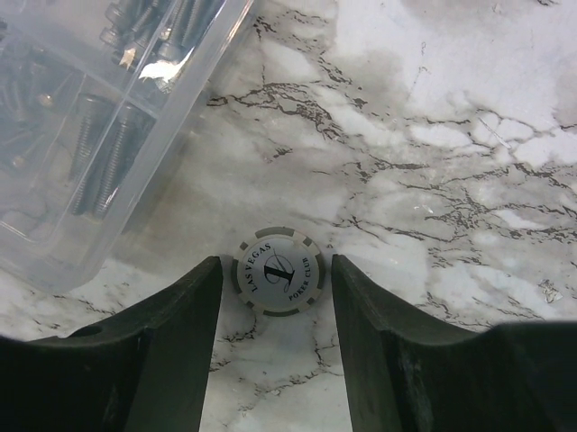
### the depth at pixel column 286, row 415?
The distance from the camera to pixel column 286, row 415 is 168 millimeters.

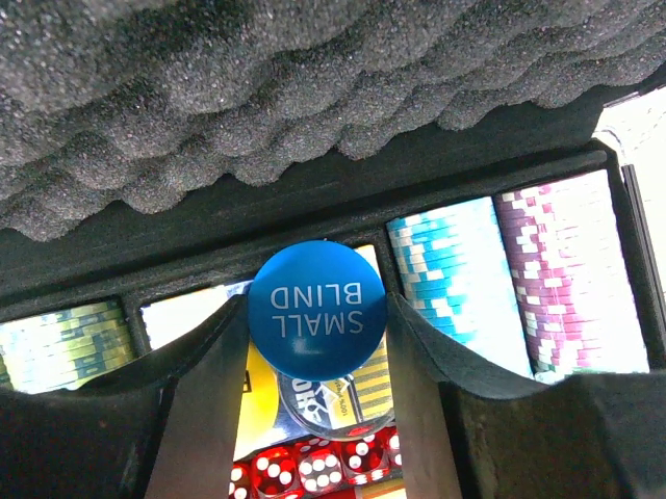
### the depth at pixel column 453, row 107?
The distance from the camera to pixel column 453, row 107 is 130 millimeters.

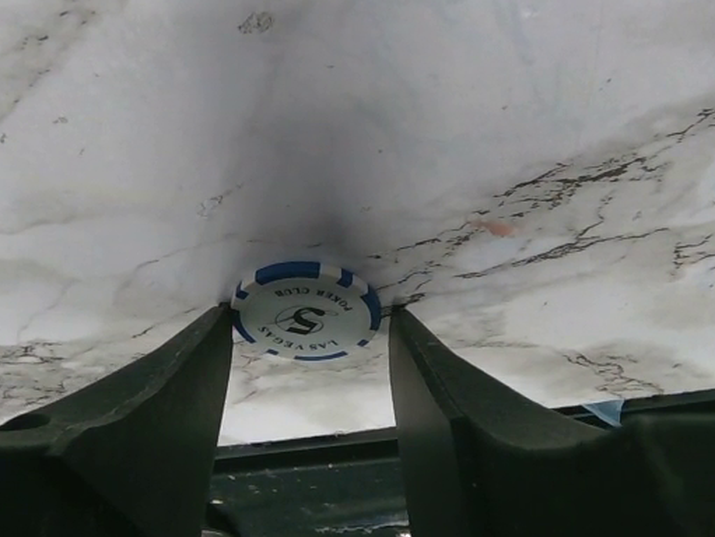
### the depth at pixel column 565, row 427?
The distance from the camera to pixel column 565, row 427 is 71 millimeters.

